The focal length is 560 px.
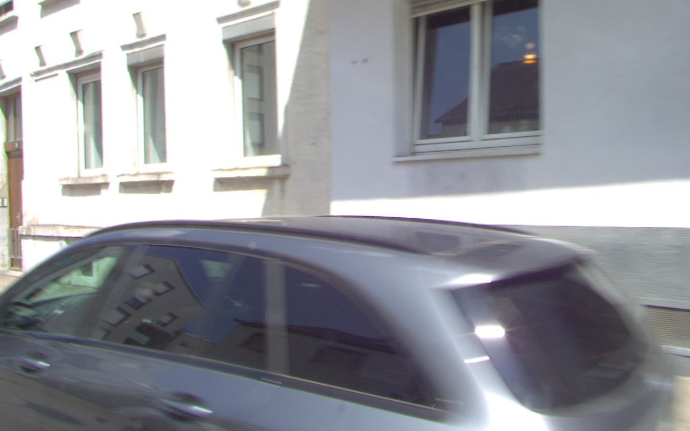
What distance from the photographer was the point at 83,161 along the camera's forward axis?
10.9 m

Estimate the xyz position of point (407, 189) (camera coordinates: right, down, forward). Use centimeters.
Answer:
(66, -26, 576)

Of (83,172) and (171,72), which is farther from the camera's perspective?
(83,172)

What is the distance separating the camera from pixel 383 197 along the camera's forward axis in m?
5.96

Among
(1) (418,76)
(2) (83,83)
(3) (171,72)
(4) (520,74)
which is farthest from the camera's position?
(2) (83,83)

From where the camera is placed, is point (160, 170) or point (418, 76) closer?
point (418, 76)

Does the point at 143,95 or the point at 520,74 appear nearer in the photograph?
the point at 520,74

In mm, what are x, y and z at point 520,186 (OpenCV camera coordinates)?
(1595, -256, 4907)

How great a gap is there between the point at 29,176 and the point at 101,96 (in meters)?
2.12

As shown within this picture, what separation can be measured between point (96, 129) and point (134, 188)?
2536 millimetres

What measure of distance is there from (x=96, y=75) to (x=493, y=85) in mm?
7642

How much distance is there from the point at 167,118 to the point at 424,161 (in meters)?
4.58

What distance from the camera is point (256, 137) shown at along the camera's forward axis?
8249 mm

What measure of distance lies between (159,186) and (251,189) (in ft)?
6.82

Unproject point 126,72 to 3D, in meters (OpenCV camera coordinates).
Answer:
(-3.43, -2.20, 9.44)

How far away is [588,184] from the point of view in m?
4.48

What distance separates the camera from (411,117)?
19.5ft

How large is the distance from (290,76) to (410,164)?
214 centimetres

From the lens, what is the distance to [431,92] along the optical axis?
7097 mm

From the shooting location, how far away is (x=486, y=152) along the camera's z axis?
213 inches

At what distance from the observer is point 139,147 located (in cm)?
948

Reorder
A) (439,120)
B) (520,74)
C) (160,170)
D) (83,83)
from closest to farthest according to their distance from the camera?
1. (520,74)
2. (439,120)
3. (160,170)
4. (83,83)

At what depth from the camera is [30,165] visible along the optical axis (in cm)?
1168
